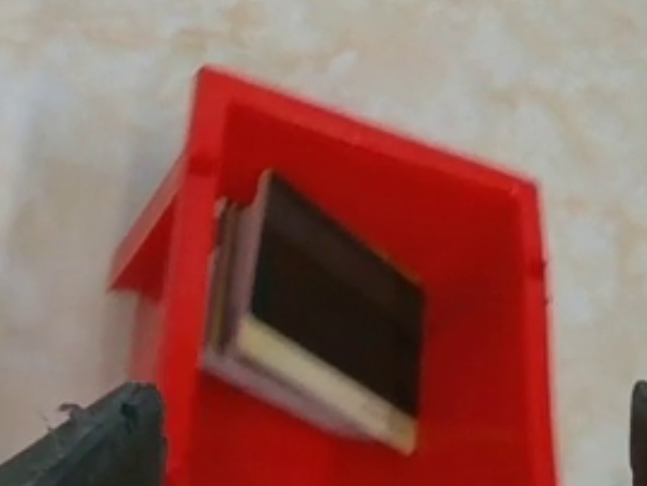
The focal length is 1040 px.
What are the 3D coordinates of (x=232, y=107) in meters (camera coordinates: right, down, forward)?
(-0.025, -0.038, 0.300)

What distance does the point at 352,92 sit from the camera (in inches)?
16.99

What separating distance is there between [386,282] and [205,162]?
3.71 inches

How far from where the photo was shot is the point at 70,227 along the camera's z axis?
349mm

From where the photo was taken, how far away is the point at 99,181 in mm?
361

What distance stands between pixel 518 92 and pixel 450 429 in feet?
0.66

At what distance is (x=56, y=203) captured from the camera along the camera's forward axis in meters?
0.35

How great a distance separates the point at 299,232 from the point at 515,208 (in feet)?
0.23

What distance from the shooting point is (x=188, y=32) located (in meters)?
0.41

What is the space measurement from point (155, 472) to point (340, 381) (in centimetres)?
18.3

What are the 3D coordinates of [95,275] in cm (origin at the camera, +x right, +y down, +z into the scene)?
(-7.4, 1.1, 34.4)

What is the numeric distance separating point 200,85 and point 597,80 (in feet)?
0.90

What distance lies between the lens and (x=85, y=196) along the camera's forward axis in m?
0.36

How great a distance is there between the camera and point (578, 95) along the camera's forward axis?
0.50 m

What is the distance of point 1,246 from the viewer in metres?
0.34

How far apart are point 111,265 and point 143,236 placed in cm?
3.3

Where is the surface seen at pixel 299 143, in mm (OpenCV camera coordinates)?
(-7, -30, 313)

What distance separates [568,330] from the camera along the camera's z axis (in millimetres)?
427
